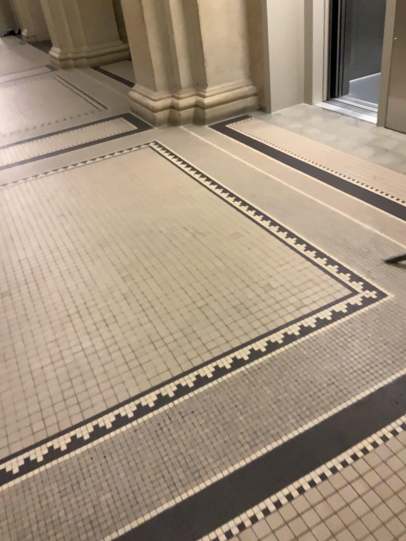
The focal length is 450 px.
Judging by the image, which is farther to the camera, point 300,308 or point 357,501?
point 300,308

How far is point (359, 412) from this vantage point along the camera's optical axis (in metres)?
1.51

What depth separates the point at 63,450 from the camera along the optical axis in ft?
4.96

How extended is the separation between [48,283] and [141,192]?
105 centimetres

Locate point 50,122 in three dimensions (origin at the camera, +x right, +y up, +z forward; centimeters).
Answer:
(-162, 152, 486)

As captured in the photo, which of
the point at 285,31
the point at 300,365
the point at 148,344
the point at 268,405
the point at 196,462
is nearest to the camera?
the point at 196,462

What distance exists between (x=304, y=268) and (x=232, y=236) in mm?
486

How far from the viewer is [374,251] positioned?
2221mm

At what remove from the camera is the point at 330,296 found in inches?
78.6

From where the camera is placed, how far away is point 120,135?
4.22 meters

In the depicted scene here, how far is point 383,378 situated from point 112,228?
177 cm

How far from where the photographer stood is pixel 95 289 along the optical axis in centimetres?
224

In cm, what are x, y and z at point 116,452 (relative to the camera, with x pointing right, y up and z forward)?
(-28, -61, 148)

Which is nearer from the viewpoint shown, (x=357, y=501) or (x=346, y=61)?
(x=357, y=501)

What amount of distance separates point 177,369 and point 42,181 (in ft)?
7.65

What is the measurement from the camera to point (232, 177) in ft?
10.3

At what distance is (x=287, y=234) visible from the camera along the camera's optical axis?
244 centimetres

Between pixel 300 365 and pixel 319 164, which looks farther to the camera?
pixel 319 164

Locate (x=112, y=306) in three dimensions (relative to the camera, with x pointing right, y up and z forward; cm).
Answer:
(-42, -20, 212)

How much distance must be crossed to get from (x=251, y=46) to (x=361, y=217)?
7.73 feet

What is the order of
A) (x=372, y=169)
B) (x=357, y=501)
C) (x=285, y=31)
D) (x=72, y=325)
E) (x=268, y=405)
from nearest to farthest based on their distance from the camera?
1. (x=357, y=501)
2. (x=268, y=405)
3. (x=72, y=325)
4. (x=372, y=169)
5. (x=285, y=31)

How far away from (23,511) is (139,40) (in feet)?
12.5

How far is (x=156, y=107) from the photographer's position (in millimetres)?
4207
